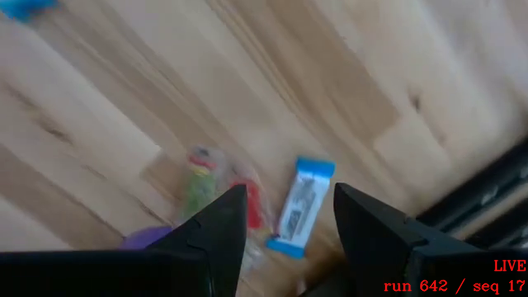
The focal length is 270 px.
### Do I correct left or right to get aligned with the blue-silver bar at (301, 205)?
Right.

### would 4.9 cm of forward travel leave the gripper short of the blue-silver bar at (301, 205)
Yes.

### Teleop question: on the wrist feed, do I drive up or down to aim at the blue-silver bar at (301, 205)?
Down.

